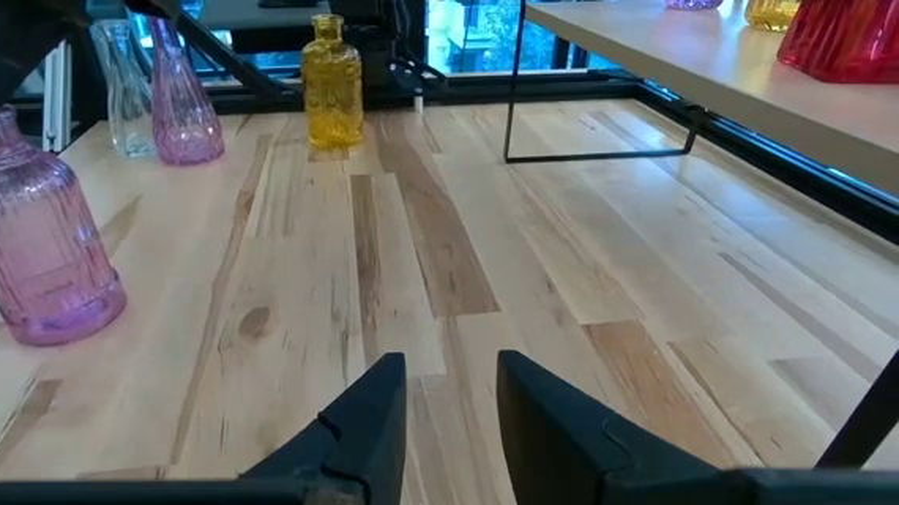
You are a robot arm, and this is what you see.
Were this image turned on its side counterclockwise, would the pink vase located at (13,199) be shown above or below the red vase located at (841,41)?
1) below 2) above
-> 1
If the red vase located at (841,41) were pushed straight away from the pink vase located at (13,199), which way would it move from the camera's view, left or right?
1) left 2) right
-> 2
